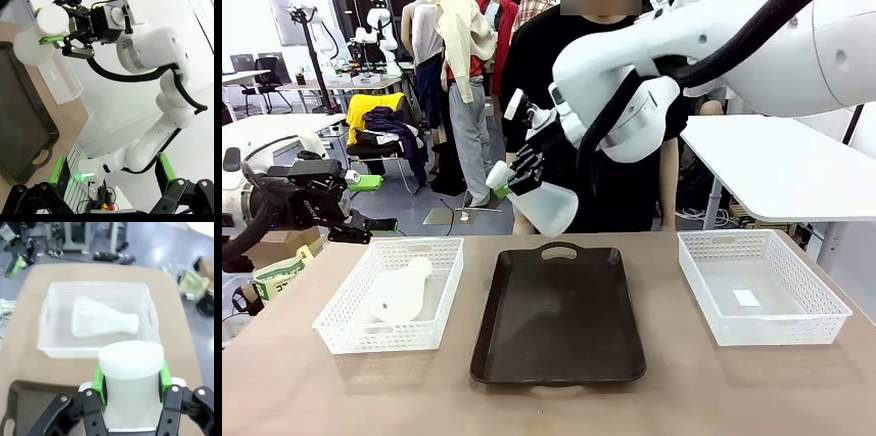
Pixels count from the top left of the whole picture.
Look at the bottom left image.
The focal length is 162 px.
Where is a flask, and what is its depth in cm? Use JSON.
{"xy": [98, 320], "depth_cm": 39.1}
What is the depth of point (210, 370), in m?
1.398
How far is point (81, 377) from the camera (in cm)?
37.4
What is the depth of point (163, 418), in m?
0.077
